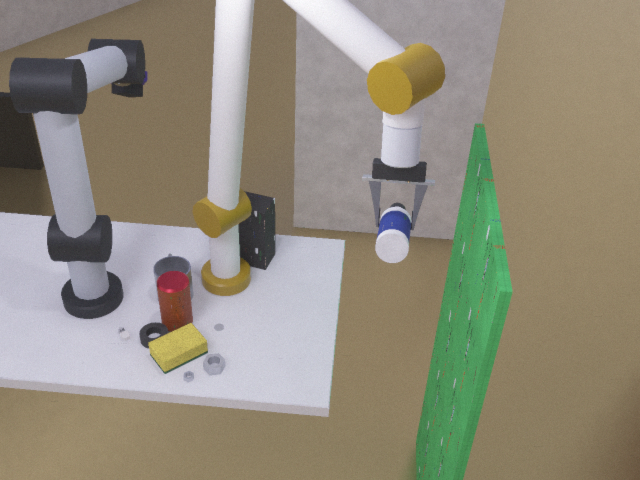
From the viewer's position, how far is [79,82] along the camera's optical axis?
1.332 metres

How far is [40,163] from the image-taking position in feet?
11.185

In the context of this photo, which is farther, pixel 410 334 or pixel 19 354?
pixel 410 334

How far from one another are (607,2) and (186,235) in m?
4.518

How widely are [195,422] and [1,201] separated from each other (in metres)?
1.509

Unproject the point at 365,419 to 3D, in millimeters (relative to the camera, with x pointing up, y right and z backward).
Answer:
(-574, 145, -2391)

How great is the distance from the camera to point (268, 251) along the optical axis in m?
1.732

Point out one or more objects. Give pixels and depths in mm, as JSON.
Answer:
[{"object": "bottle", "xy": [393, 234], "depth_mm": 1193}, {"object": "can", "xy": [174, 299], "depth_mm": 1517}]

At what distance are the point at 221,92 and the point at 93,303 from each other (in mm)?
557

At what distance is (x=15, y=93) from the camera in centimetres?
128.9

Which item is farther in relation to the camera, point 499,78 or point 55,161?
point 499,78

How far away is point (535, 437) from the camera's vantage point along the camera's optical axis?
2.359 meters

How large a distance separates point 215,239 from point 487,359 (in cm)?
62.9

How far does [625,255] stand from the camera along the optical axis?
308.6cm

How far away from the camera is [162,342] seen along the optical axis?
59.34 inches

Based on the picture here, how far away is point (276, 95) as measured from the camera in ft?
13.329

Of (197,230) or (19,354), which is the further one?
(197,230)

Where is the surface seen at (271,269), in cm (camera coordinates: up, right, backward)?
(-6.9, -11.3, -174.9)
